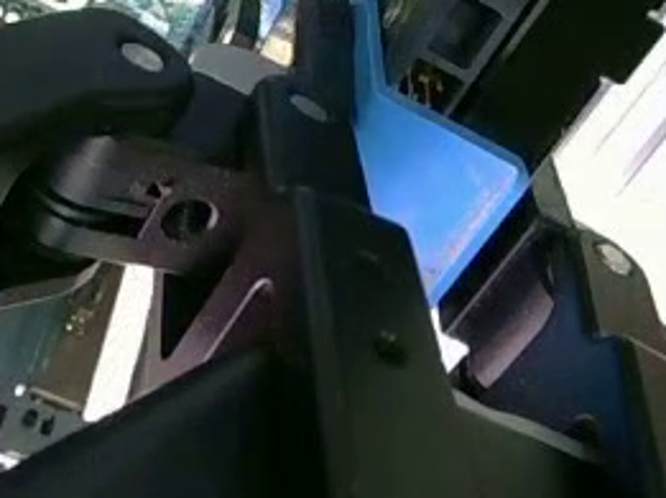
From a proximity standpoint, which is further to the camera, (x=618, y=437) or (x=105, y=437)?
(x=618, y=437)

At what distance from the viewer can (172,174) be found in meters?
0.105

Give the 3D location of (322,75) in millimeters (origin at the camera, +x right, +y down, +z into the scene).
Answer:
(-1, -22, 125)

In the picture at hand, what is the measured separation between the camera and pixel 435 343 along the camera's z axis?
0.089 meters

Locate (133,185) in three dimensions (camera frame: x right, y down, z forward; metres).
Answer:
(-0.020, -0.007, 0.103)

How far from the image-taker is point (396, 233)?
0.319ft

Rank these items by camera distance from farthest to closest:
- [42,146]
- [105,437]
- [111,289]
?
[111,289] > [42,146] > [105,437]

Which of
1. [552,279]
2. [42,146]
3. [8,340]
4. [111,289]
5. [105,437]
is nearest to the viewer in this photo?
[105,437]

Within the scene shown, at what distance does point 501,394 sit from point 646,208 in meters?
0.406

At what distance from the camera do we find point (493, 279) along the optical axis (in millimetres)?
135

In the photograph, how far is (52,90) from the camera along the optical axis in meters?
0.095

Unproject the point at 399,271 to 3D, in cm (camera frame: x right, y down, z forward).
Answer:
(0.6, 0.2, 9.2)

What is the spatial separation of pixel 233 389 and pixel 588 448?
0.121 feet

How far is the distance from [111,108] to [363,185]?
0.027 meters

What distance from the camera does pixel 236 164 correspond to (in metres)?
0.109

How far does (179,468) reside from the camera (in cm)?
7.2

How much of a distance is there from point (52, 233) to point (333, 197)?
2.9 centimetres

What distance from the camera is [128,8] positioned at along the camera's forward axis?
0.424 m

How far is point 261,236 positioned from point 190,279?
1.8 cm

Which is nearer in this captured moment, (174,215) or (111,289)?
(174,215)

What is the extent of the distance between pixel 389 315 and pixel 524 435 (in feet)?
0.059

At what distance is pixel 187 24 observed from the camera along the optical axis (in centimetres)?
42.8

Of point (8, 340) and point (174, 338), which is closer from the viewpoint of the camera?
point (174, 338)
